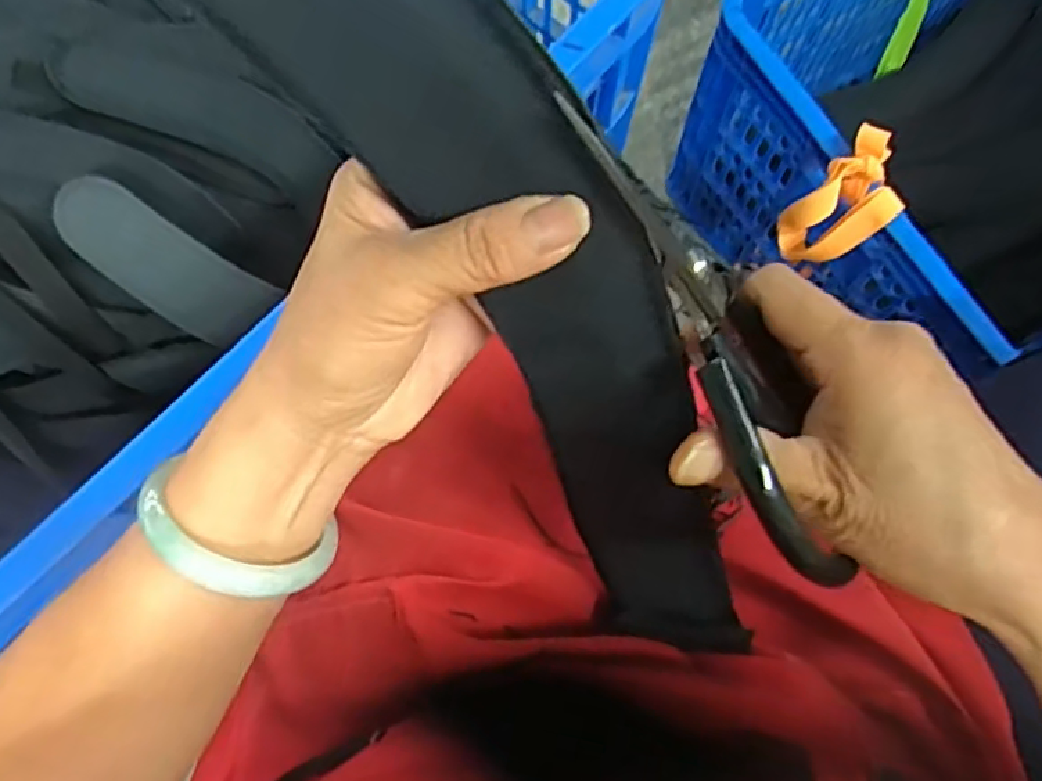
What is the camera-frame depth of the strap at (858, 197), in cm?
62.4
